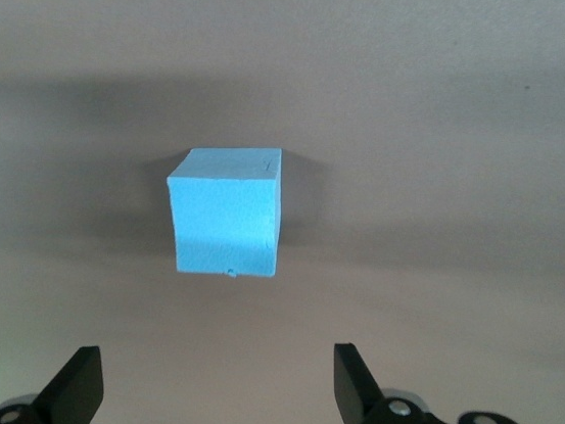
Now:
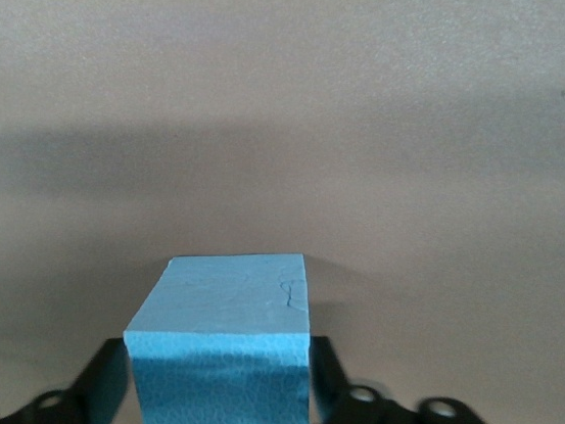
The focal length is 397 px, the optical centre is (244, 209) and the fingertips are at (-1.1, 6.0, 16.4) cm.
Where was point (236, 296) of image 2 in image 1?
[235, 165]
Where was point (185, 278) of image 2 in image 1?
[202, 157]
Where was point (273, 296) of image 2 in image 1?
[257, 166]
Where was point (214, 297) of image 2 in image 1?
[221, 166]
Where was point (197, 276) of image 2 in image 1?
[210, 157]
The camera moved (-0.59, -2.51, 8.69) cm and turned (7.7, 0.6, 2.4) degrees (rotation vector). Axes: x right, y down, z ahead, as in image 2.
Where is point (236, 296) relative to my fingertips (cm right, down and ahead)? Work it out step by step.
Same point in image 1: (235, 165)
Lens distortion: small
Corrected for the turn = (235, 165) rotated by (-7.7, -0.6, -2.4) degrees = (230, 219)
Shift in y = 219 - 296 = -77 px
Pixels from centre = 219 - 209 = 10 px
Depth = (focal length * move down - pixels from centre * move ahead) / shift = (397 * (-2.51) - 10 * 8.69) / (-77) = (-996.47 - 86.9) / (-77) = -1083.37 / (-77) = 14.1 cm
Right of the camera = (x - centre x) * depth / focal length = (236 - 244) * 14.1 / 397 = -0.3 cm
Down from the camera = (y - centre y) * depth / focal length = (296 - 209) * 14.1 / 397 = 3.1 cm
Offset = (right, down, depth) - fingertips = (-0.3, 3.1, 14.1) - (-1.1, 6.0, 16.4) = (0.8, -2.9, -2.3) cm
If I closed now, would that point be between the fingertips? no
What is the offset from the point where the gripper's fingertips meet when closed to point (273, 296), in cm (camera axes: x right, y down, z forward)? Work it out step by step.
Same point in image 1: (257, 166)
Lens distortion: small
Corrected for the turn = (257, 166) rotated by (-7.7, -0.6, -2.4) degrees = (252, 219)
Shift in y = 219 - 296 = -77 px
Pixels from centre = 219 - 209 = 10 px
Depth = (focal length * move down - pixels from centre * move ahead) / shift = (397 * (-2.51) - 10 * 8.69) / (-77) = (-996.47 - 86.9) / (-77) = -1083.37 / (-77) = 14.1 cm
Right of the camera = (x - centre x) * depth / focal length = (273 - 244) * 14.1 / 397 = 1.0 cm
Down from the camera = (y - centre y) * depth / focal length = (296 - 209) * 14.1 / 397 = 3.1 cm
Offset = (right, down, depth) - fingertips = (1.0, 3.1, 14.1) - (-1.1, 6.0, 16.4) = (2.1, -2.9, -2.3) cm
If I closed now, would that point be between the fingertips? no
